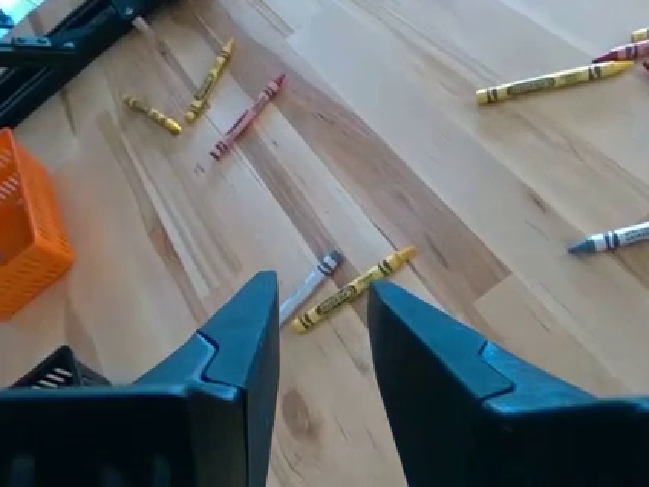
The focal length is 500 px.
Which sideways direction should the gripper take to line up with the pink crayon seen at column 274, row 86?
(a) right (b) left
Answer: (b) left
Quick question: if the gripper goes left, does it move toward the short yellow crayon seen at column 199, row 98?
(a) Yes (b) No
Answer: (a) Yes
